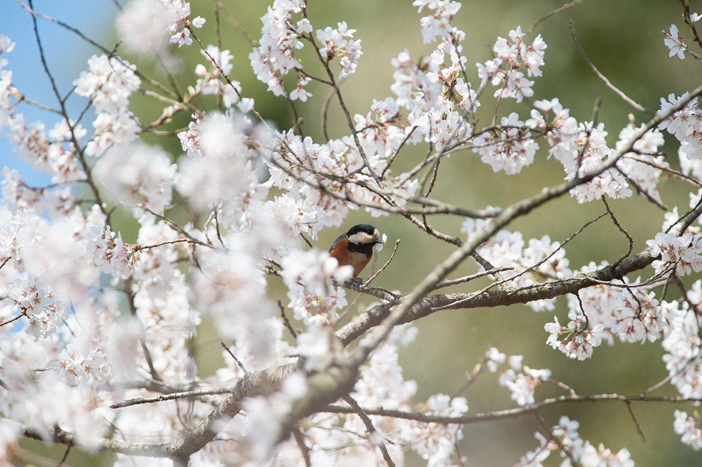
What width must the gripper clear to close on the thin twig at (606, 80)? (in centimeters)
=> 0.3 cm.
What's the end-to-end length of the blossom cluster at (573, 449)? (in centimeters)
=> 11.2 cm.
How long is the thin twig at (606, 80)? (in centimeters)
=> 9.3 cm.
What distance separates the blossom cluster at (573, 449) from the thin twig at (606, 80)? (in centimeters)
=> 38.9 cm.
